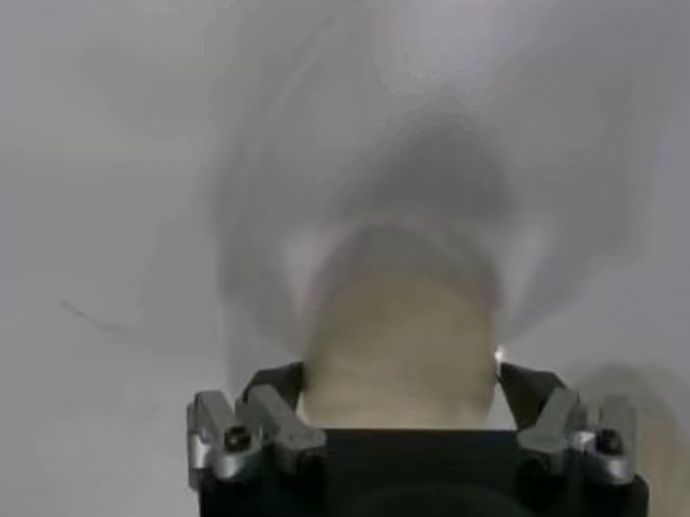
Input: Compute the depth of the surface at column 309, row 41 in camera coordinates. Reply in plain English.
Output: Maybe 248 mm.
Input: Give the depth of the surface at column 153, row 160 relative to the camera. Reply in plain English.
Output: Roughly 255 mm.
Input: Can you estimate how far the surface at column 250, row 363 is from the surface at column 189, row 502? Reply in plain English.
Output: Straight line: 72 mm.
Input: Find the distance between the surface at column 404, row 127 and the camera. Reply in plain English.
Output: Close to 238 mm.
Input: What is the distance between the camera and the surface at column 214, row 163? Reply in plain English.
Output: Roughly 254 mm from the viewpoint.
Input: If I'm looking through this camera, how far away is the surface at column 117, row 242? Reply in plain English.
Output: Roughly 258 mm from the viewpoint.
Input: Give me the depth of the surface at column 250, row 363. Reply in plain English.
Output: Estimated at 254 mm.
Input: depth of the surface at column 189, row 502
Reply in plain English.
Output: About 265 mm from the camera.
